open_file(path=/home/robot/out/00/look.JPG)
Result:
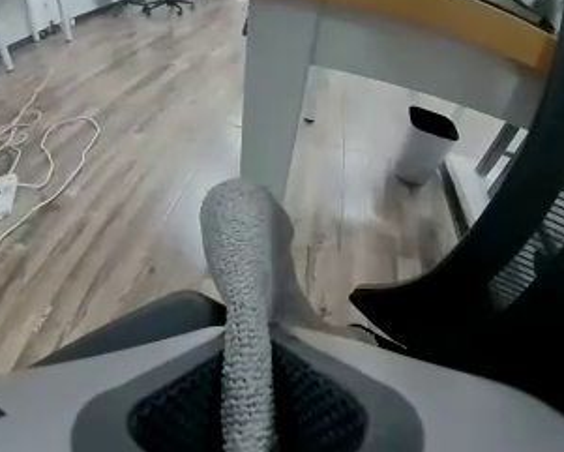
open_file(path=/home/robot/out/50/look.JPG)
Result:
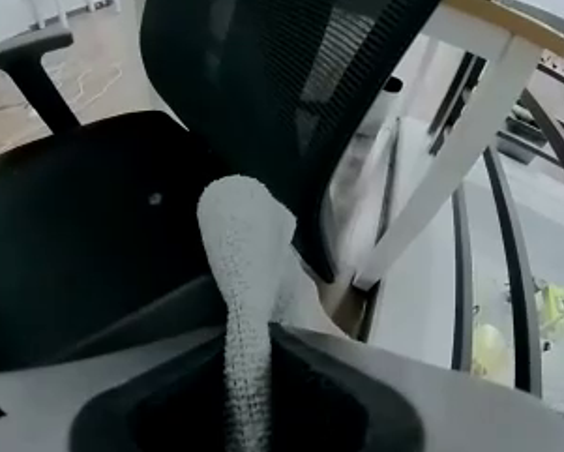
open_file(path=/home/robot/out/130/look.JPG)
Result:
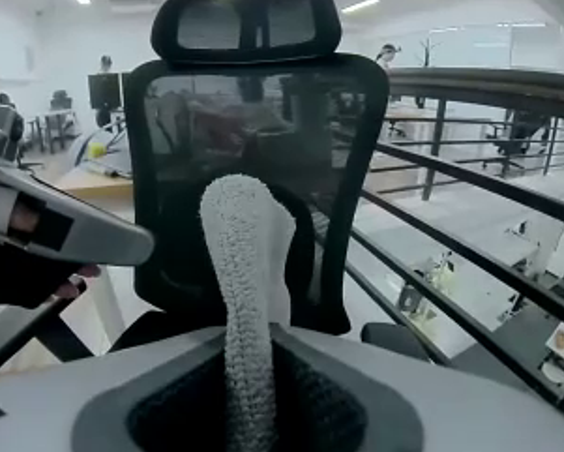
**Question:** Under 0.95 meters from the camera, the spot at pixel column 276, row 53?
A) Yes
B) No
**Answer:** A)

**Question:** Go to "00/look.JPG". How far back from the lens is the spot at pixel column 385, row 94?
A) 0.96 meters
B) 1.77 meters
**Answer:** B)

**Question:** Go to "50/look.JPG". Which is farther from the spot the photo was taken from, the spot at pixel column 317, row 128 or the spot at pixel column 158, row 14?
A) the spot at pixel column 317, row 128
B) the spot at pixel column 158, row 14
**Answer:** B)

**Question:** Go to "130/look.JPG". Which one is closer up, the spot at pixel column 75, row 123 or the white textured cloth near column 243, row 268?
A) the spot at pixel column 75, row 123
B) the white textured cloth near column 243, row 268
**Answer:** B)

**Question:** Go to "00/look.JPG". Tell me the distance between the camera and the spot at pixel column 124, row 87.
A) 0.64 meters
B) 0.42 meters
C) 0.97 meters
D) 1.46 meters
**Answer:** D)

